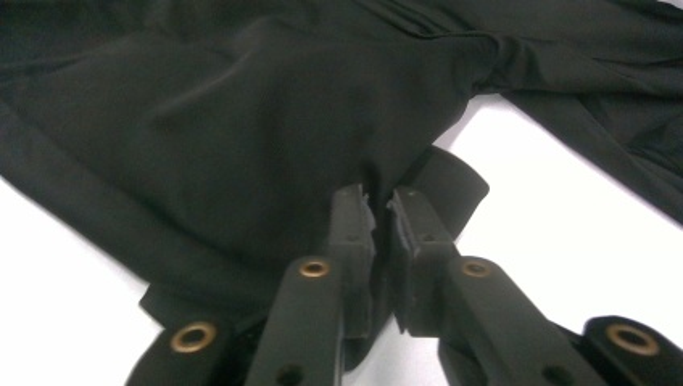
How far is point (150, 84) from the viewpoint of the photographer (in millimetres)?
161

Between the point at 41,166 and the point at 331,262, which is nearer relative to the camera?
the point at 331,262

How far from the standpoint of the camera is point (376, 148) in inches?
5.93

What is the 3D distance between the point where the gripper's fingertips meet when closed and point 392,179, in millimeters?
35

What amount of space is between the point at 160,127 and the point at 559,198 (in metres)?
0.184

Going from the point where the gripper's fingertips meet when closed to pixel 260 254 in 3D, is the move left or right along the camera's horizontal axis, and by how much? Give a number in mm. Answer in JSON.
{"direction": "left", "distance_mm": 38}

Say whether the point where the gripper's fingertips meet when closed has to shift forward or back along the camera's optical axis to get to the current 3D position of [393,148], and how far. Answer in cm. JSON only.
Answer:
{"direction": "forward", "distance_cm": 4.2}

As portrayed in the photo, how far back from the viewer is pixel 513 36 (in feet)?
0.662

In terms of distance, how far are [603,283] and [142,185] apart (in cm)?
19.5

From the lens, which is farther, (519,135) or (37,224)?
(519,135)

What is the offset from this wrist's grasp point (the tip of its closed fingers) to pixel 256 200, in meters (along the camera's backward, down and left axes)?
(-0.017, -0.005, 0.041)

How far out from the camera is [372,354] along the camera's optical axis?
0.114 metres

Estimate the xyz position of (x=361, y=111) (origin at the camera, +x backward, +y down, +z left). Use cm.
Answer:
(-16.0, -3.7, -0.9)

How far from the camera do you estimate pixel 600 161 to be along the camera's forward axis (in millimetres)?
184

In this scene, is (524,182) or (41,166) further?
(524,182)

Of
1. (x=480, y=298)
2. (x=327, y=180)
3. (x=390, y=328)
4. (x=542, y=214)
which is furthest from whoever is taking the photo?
(x=542, y=214)

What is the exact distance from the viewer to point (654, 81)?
20.6 cm

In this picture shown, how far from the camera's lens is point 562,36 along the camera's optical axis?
0.702 ft

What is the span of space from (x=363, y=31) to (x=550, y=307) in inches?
6.52

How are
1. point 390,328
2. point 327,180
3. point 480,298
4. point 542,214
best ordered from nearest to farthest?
point 480,298, point 390,328, point 327,180, point 542,214

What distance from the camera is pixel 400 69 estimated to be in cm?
17.7

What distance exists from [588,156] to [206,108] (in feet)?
0.635

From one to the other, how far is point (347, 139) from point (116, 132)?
0.307 ft

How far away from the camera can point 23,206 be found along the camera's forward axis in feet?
0.416

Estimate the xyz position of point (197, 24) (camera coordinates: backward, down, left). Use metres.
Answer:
(-0.183, -0.089, 0.076)

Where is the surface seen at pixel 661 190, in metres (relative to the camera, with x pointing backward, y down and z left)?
(-0.176, -0.001, -0.162)

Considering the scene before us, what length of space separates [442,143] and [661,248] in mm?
115
